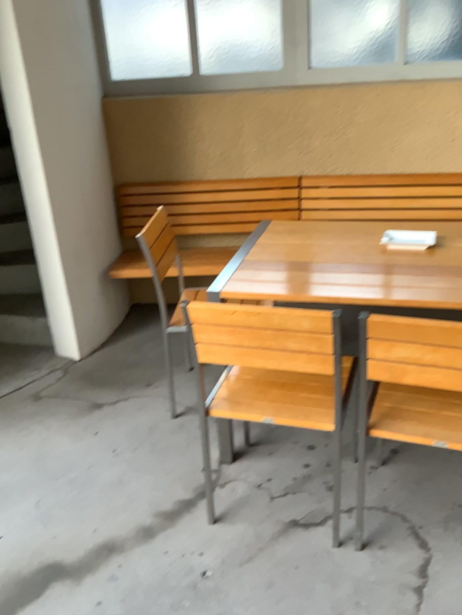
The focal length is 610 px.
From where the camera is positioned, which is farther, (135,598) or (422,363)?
(135,598)

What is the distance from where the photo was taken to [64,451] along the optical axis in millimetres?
2547

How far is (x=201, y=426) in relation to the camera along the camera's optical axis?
209 centimetres

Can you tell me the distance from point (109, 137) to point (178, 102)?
1.48 feet

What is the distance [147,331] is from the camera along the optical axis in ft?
12.0

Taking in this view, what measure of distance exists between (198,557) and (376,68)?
8.86ft

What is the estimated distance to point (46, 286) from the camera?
10.2 feet

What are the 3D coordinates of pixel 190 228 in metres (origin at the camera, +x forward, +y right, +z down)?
(3.63, -0.24, -0.47)

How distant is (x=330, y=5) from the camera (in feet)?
10.9

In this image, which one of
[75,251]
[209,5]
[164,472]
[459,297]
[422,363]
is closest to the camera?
[422,363]

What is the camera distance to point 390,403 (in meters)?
1.92

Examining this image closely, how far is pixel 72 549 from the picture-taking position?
2.02 m

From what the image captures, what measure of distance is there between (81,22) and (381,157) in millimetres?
1739

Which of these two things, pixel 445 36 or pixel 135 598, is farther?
pixel 445 36

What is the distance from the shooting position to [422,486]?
7.29ft

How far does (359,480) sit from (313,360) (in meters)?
0.80

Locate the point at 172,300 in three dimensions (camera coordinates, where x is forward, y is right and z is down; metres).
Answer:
(2.68, -0.25, -0.03)

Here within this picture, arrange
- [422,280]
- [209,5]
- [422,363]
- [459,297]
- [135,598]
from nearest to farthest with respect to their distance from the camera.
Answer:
[422,363]
[135,598]
[459,297]
[422,280]
[209,5]

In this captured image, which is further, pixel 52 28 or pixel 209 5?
pixel 209 5

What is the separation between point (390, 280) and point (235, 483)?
0.95 meters

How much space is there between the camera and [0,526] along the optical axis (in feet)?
7.07

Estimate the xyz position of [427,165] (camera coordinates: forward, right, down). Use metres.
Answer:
(3.34, 1.07, -0.77)

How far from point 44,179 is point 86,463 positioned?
134 centimetres
